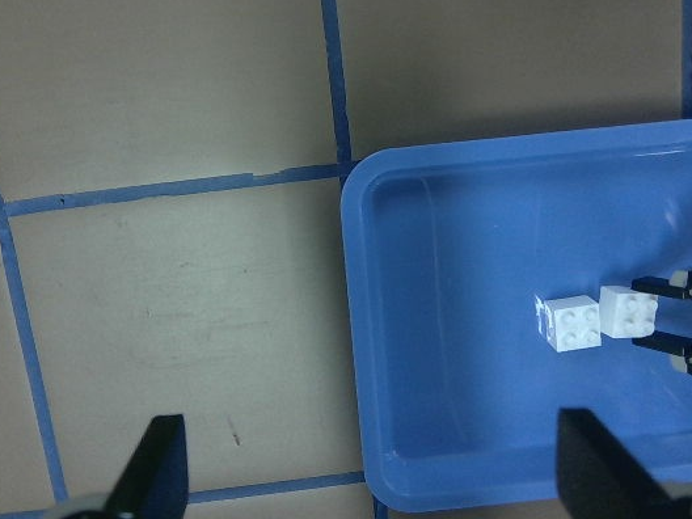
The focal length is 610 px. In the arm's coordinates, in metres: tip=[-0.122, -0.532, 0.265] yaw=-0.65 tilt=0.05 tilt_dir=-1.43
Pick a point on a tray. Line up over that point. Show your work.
Tray: pixel (468, 230)
Going straight down, the gripper lands at: (325, 231)
Gap right in the image ≈ 0.102 m
Gap up in the image ≈ -0.002 m
Image right, in the arm's axes = (cos(yaw), sin(yaw)) = (cos(-0.65), sin(-0.65)) = (0.796, -0.605)
Image up, in the arm's axes = (-sin(yaw), cos(yaw)) = (0.605, 0.796)
Move = gap right × image right + gap up × image up = 0.102 × (0.796, -0.605) + (-0.002) × (0.605, 0.796) = (0.080, -0.063) m
Target = tip + move = (-0.122, -0.532) + (0.080, -0.063) = (-0.042, -0.595) m
Length of the move = √(0.080² + (-0.063)²) = 0.102 m
Lined up already (within 0.02 m)? 0.102 ≥ 0.02, so no
